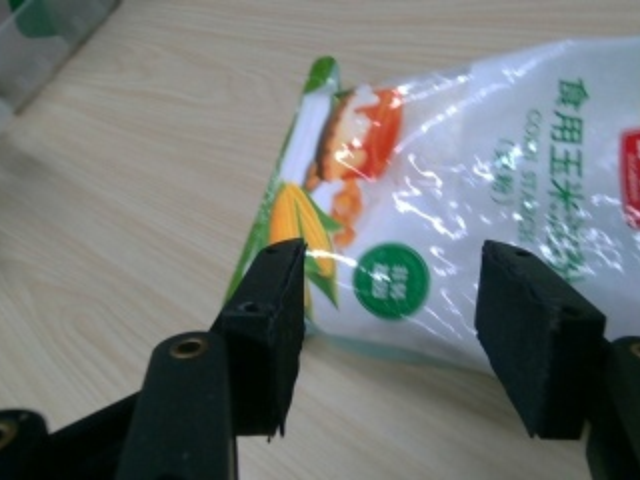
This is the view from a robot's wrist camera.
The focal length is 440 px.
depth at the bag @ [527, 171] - 13.9 centimeters
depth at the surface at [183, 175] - 27.5 centimeters
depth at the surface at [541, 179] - 13.7 centimeters
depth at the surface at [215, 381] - 6.0 centimeters
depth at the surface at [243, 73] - 30.4 centimeters
